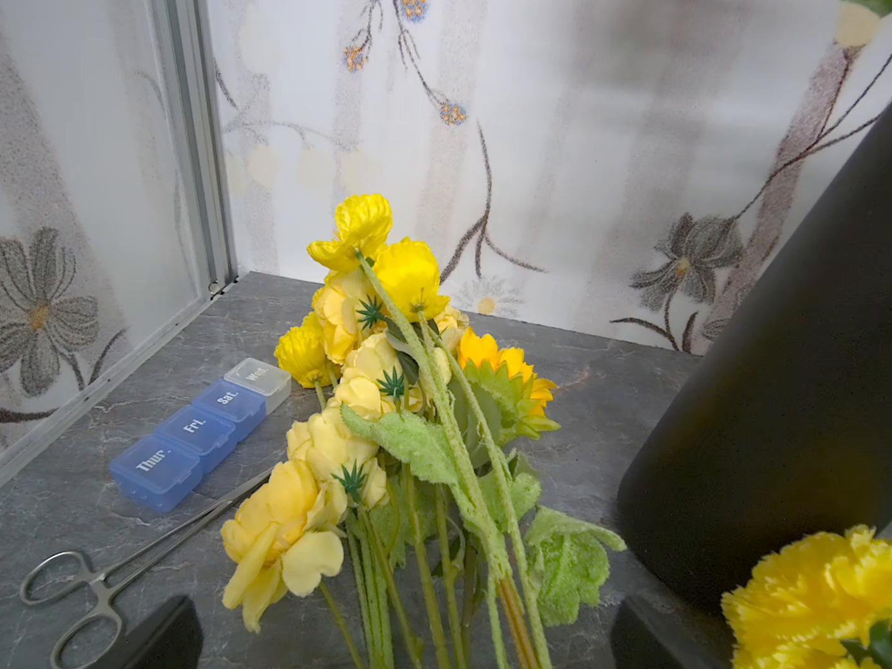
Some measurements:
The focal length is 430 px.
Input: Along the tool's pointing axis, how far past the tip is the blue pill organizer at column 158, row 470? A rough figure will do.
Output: ~117 mm
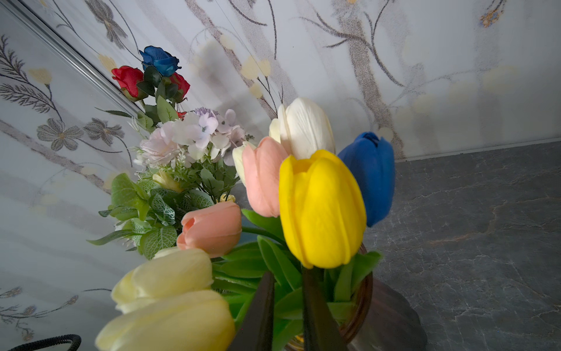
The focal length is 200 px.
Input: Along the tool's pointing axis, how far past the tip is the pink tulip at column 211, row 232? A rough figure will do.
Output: ~43 mm
